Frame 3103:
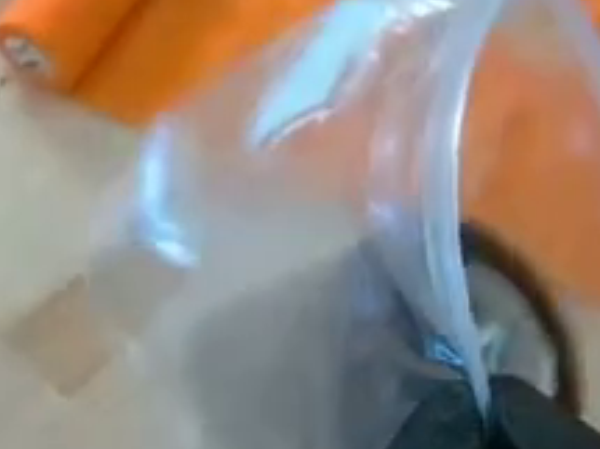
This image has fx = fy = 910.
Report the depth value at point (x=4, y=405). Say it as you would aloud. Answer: twenty-nine centimetres
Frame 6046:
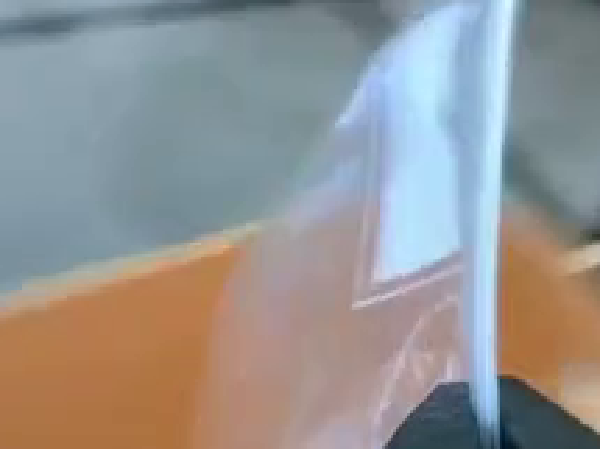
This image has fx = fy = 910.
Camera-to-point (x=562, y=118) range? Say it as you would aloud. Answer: one hundred ninety-six centimetres
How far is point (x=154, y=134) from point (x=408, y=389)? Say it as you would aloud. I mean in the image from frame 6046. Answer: one hundred seventy-two centimetres
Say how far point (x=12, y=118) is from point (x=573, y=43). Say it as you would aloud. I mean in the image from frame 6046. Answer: one hundred thirty-three centimetres
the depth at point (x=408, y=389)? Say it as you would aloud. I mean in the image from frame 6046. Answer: thirteen centimetres
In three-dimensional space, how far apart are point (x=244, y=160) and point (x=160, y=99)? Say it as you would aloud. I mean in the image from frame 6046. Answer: twenty-four centimetres
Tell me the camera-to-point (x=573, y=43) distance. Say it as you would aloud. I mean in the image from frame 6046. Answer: two hundred twenty-four centimetres
